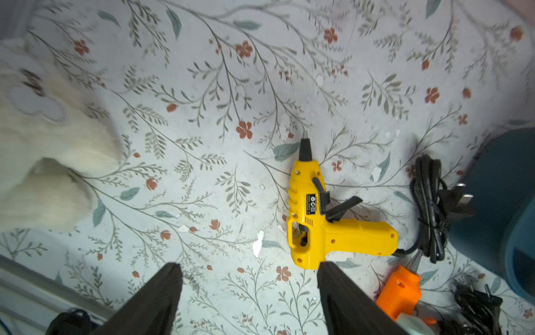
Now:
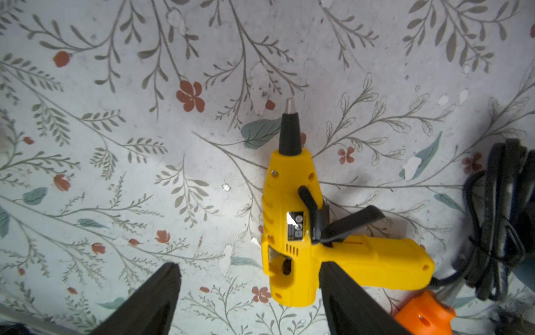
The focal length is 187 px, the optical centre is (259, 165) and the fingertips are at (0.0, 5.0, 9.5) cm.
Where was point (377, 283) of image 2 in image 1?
[363, 250]
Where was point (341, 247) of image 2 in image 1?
[339, 223]
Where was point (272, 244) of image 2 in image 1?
[296, 219]
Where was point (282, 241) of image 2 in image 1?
[303, 215]
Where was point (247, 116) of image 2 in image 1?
[277, 142]
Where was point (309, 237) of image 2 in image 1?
[319, 212]
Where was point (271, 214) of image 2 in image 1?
[296, 197]
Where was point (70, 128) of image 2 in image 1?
[166, 147]
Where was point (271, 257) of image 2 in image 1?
[293, 233]
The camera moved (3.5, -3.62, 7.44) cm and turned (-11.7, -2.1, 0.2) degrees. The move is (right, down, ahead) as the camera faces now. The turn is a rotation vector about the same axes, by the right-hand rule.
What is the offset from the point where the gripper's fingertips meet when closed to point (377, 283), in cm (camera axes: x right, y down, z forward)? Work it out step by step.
Same point in image 1: (363, 250)
Lens distortion: small
With the camera's turn undone = (363, 250) rotated by (11.7, 2.1, -0.2) degrees = (365, 208)
Parallax in y = 208 - 283 = -75 px
Pixels from centre = 208 - 165 = 43 px
Depth = (focal length * move down - pixels from centre * move ahead) / parallax = (187 * (-3.62) - 43 * 7.44) / (-75) = (-676.94 - 319.92) / (-75) = -996.86 / (-75) = 13.3 cm
Right of the camera ≈ 8.4 cm
Down from the camera ≈ 7.8 cm
Offset = (right, down, depth) - fingertips = (8.4, 7.8, 13.3) - (0.0, 5.0, 9.5) = (8.4, 2.8, 3.8) cm
Between the fingers? no
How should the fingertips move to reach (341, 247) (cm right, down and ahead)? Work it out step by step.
Same point in image 1: (339, 223)
Lens distortion: small
With the camera's turn undone = (339, 223) rotated by (11.7, 2.1, -0.2) degrees = (344, 183)
Parallax in y = 183 - 247 = -64 px
Pixels from centre = 183 - 165 = 18 px
Depth = (focal length * move down - pixels from centre * move ahead) / parallax = (187 * (-3.62) - 18 * 7.44) / (-64) = (-676.94 - 133.92) / (-64) = -810.86 / (-64) = 12.7 cm
Right of the camera ≈ 5.6 cm
Down from the camera ≈ 5.2 cm
Offset = (right, down, depth) - fingertips = (5.6, 5.2, 12.7) - (0.0, 5.0, 9.5) = (5.6, 0.2, 3.2) cm
Between the fingers? no
